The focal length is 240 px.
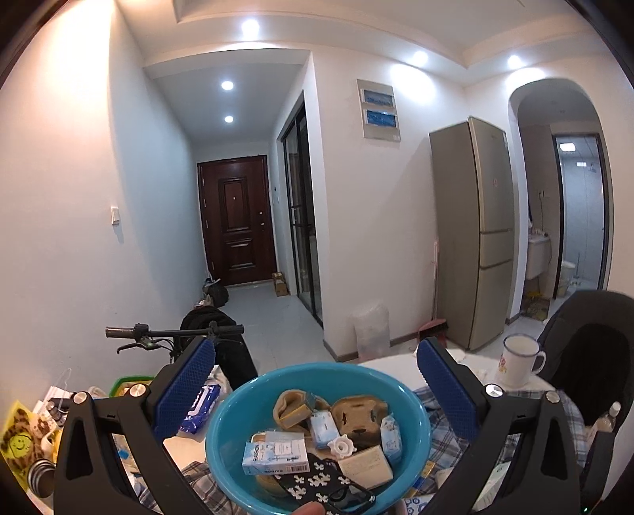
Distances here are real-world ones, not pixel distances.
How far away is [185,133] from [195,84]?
48.93 inches

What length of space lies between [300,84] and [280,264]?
2.829 meters

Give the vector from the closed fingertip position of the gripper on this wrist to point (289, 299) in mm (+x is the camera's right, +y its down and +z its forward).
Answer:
(-370, 401, 3173)

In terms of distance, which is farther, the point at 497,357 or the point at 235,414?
the point at 497,357

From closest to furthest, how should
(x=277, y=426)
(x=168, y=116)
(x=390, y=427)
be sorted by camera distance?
1. (x=390, y=427)
2. (x=277, y=426)
3. (x=168, y=116)

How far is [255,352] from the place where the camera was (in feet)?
6.669

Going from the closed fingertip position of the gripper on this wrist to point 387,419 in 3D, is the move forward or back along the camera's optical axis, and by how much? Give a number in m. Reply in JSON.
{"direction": "forward", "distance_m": 0.195}

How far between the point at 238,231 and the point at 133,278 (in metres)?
2.854

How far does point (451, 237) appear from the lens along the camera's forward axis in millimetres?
1679

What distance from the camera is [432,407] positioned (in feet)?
1.279

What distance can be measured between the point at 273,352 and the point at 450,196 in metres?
1.947

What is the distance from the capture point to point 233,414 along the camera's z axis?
1.177 feet

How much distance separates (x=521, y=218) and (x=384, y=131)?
1464 mm

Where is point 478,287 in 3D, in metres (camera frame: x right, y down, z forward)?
(1.166, 0.139, 1.482)

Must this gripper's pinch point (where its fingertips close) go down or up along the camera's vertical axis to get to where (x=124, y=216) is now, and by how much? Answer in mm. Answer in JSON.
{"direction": "up", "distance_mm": 334}

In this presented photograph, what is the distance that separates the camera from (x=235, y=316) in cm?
283.0

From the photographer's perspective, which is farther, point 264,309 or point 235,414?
point 264,309

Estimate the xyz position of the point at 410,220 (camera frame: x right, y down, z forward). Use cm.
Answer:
(71.1, -35.6, 173.5)

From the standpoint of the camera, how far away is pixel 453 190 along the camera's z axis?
5.119 ft

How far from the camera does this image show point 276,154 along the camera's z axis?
3.074 meters

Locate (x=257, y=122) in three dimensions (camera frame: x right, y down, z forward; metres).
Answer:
(-0.810, -1.986, 2.845)

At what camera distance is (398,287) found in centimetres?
180.6

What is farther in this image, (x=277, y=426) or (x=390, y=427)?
(x=277, y=426)

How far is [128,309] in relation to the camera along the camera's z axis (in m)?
1.011

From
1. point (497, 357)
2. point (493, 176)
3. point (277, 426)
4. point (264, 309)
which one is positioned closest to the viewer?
point (277, 426)

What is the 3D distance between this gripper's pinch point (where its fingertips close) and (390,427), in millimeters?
305

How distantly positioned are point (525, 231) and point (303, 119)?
7.911 feet
